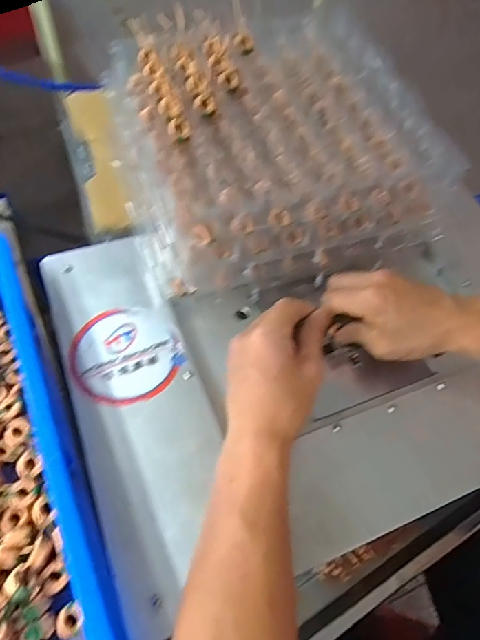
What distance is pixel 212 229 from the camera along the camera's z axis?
38.6 cm

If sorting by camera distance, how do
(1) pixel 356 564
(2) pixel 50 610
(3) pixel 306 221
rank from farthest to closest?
(1) pixel 356 564, (3) pixel 306 221, (2) pixel 50 610

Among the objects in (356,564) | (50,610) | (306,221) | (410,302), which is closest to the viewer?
(50,610)

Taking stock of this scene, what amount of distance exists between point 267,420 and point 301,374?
0.044 metres

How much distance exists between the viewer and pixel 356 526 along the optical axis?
33.9cm

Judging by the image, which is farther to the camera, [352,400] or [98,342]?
[352,400]

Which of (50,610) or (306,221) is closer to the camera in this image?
(50,610)

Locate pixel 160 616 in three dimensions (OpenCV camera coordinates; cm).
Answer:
(-5.3, 19.8, 29.3)

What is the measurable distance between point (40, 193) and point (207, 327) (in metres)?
1.292

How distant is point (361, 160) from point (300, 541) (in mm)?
344

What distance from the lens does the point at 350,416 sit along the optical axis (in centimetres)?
38.4

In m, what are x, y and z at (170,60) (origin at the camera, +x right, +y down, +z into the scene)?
(-0.074, -0.275, 0.469)

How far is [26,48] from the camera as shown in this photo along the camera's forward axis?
1.339 m

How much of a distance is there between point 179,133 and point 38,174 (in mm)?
1227

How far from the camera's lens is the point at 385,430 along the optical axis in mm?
376

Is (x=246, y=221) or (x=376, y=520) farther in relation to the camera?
(x=246, y=221)

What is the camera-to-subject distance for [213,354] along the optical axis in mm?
417

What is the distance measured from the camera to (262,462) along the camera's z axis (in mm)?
305

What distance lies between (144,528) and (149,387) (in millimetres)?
111

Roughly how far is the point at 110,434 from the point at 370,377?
0.261 m

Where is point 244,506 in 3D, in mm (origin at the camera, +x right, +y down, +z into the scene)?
(3, 122, 287)

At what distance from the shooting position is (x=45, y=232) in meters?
1.518

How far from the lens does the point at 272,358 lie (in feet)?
1.078
